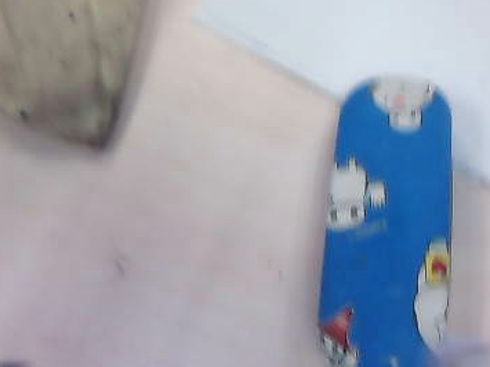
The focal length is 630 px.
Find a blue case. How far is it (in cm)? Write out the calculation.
Location: (387, 236)
Edges: (326, 231), (449, 242)
Span in the image = √((449 − 326)² + (242 − 231)²) = 123 px
True span ≈ 5.9 cm
Depth = focal length × true span / span in the image = 630 × 5.9 / 123 = 30.2 cm
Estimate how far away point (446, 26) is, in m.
0.380
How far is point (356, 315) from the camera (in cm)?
29.0
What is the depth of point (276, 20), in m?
0.405
